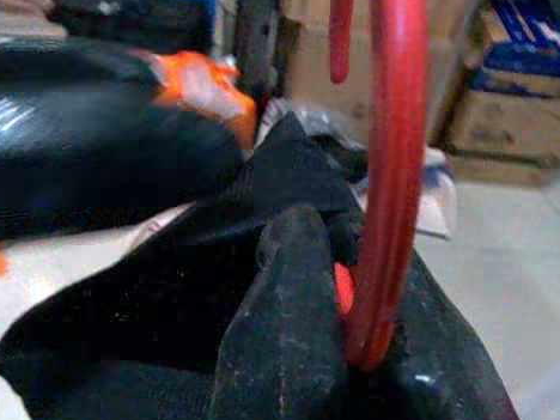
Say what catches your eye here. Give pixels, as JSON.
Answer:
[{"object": "red hanger", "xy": [378, 127]}]

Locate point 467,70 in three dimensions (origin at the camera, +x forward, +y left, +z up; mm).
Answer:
(1147, -455, 340)

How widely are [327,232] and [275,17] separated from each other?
115.2 centimetres

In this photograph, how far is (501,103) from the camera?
1.144 metres

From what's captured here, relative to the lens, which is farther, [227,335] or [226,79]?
[226,79]

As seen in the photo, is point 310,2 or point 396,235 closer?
point 396,235

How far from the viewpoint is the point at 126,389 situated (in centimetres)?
11.3

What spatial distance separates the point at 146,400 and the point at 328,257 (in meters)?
0.063

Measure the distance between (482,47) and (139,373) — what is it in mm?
1184

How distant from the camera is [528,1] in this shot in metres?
1.165

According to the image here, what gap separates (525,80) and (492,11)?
187 millimetres

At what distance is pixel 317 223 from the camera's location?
85 millimetres

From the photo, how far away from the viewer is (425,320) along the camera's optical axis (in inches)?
2.45

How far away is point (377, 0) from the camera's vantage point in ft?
0.167

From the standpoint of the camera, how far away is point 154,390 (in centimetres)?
11.2

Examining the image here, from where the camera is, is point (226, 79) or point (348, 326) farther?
point (226, 79)

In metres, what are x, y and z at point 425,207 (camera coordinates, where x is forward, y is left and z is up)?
(1.172, -0.353, 0.007)

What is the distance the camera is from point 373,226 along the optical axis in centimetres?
5.1
